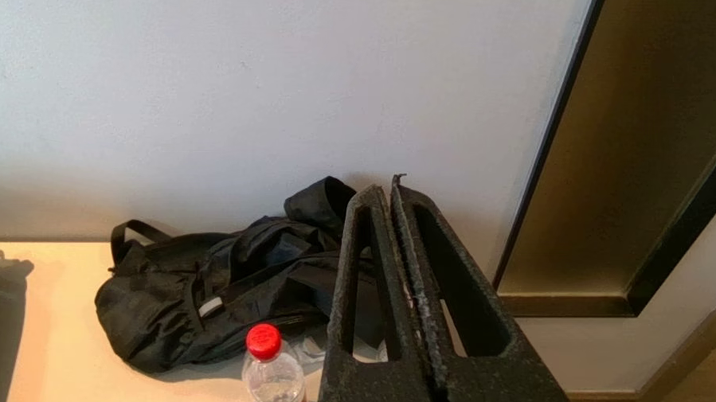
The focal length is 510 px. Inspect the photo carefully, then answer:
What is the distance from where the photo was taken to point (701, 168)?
2.485 ft

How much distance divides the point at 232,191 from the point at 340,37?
28.3 centimetres

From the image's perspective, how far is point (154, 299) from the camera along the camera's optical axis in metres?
0.619

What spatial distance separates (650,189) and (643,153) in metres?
0.087

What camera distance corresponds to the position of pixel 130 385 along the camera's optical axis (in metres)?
0.632

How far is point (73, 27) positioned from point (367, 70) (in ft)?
1.092

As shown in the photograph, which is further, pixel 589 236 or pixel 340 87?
pixel 589 236

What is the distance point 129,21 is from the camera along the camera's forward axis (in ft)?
1.810

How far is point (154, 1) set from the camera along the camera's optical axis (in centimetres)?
53.7

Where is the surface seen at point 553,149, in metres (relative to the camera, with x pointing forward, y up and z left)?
(0.694, 0.067, -0.254)

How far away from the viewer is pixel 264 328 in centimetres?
45.9

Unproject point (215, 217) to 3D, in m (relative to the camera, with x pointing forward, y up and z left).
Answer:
(0.773, -0.026, 0.219)

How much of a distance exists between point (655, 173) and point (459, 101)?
33.0cm

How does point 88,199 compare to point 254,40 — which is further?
point 88,199

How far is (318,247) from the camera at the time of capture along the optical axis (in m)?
0.649

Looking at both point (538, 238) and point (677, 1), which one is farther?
point (538, 238)

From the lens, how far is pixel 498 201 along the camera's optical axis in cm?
76.6
